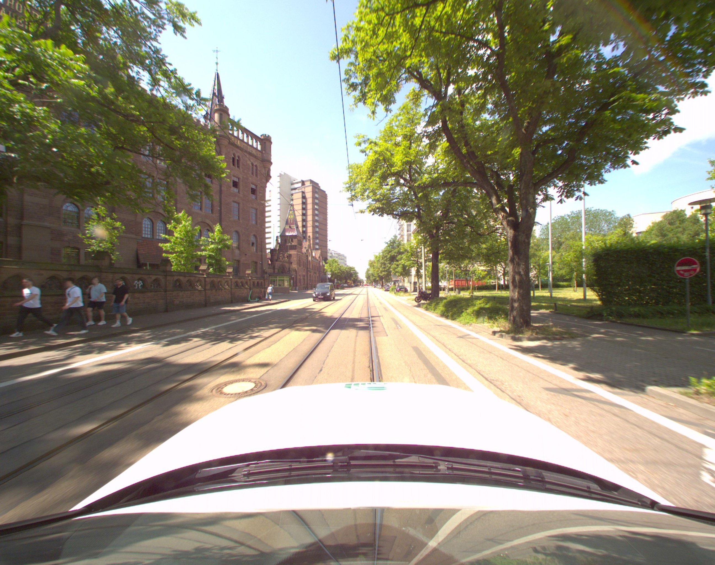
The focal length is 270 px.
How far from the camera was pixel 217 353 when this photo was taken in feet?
20.0

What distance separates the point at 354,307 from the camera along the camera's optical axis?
18550 millimetres

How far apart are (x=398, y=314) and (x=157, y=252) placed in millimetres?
25776

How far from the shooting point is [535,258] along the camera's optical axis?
1206 inches

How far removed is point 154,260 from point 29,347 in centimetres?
2253

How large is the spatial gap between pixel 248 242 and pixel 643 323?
37992 millimetres

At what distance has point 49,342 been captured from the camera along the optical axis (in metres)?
7.42

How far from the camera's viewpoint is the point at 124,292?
397 inches

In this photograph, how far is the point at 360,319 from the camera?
12.1 meters

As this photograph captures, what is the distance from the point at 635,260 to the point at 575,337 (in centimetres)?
683

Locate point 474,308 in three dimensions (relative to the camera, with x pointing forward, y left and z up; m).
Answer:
(11.66, -4.86, -1.17)

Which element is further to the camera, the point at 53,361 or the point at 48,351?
the point at 48,351

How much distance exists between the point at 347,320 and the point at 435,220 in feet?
32.6

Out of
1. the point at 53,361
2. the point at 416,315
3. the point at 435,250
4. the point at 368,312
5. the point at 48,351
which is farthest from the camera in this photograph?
the point at 435,250

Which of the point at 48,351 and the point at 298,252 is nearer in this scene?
the point at 48,351

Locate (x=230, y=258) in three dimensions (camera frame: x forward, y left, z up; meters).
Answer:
(34.08, 16.86, 2.84)

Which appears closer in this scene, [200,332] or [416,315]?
[200,332]

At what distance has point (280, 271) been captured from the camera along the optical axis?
4957 centimetres

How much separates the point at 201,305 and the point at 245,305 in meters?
3.38

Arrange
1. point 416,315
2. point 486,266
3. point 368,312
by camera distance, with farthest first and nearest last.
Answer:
point 486,266 → point 368,312 → point 416,315

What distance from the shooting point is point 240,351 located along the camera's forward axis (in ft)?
20.7

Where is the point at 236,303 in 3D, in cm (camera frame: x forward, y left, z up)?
(2213, 1045, -186)

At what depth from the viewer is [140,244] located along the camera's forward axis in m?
25.3
